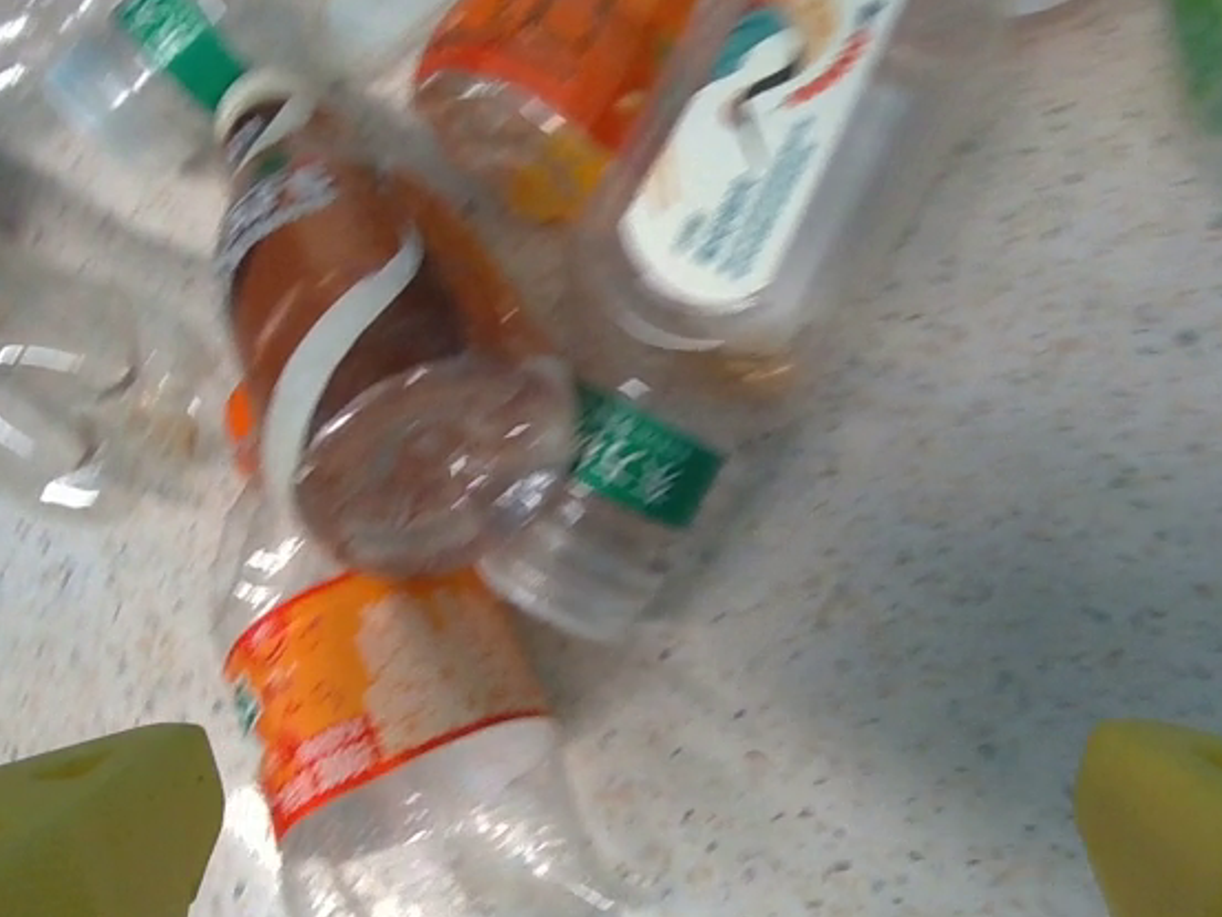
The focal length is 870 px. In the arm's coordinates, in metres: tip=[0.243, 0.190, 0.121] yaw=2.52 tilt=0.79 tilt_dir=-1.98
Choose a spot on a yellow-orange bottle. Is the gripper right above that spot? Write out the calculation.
Yellow-orange bottle: at (542, 65)
Where the gripper would land: (740, 740)
Error right in the picture ~ -0.031 m
Error up in the picture ~ 0.139 m
Picture right, in the arm's axes = (cos(yaw), sin(yaw)) = (cos(2.52), sin(2.52)) = (-0.813, 0.582)
Picture up, in the arm's axes = (-sin(yaw), cos(yaw)) = (-0.582, -0.813)
Move = error right * picture right + error up * picture up = -0.031 * (-0.813, 0.582) + 0.139 * (-0.582, -0.813) = (-0.056, -0.131) m
Goal = tip + move = (0.243, 0.190) + (-0.056, -0.131) = (0.187, 0.059) m
Length of the move = sqrt((-0.056)**2 + (-0.131)**2) = 0.142 m
Lined up (within 0.02 m)? 0.142 >= 0.02, so no
